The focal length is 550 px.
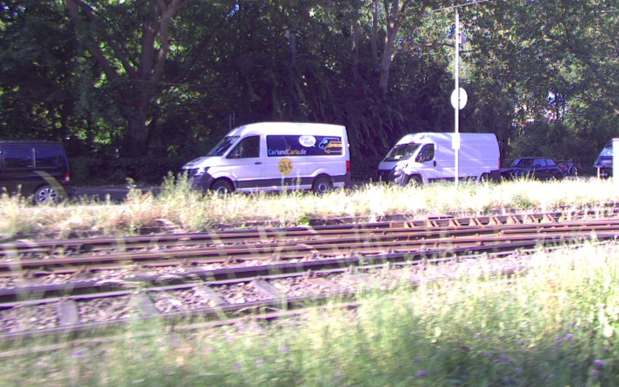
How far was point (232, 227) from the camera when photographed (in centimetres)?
1064

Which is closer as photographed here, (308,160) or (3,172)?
(3,172)

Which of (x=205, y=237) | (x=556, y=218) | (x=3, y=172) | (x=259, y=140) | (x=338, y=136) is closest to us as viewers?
(x=205, y=237)

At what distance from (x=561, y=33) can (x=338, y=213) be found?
36.8m

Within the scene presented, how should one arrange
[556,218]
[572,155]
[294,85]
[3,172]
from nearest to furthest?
[556,218] < [3,172] < [294,85] < [572,155]

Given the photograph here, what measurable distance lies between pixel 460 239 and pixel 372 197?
445cm

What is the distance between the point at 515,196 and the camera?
14271mm

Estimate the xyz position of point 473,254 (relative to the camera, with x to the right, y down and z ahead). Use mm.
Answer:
(2520, 901, 8334)

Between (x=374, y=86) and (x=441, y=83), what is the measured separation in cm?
452

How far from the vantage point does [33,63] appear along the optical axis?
21477 millimetres

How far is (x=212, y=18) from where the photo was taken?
2560 cm

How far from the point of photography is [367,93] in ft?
92.7

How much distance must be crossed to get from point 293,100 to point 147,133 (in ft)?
22.2

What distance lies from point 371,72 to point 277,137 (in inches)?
505

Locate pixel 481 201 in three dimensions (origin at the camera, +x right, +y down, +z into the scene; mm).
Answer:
(4393, 203, 13735)

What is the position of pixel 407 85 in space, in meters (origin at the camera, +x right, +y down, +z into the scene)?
(5.88, -6.16, 32.23)

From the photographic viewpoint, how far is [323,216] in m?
11.6

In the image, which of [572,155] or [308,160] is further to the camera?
[572,155]

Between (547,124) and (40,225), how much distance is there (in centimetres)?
3959

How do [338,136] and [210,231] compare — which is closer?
[210,231]

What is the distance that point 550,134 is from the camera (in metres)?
41.1

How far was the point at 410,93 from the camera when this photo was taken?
96.8 feet

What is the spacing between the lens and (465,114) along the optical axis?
103 ft
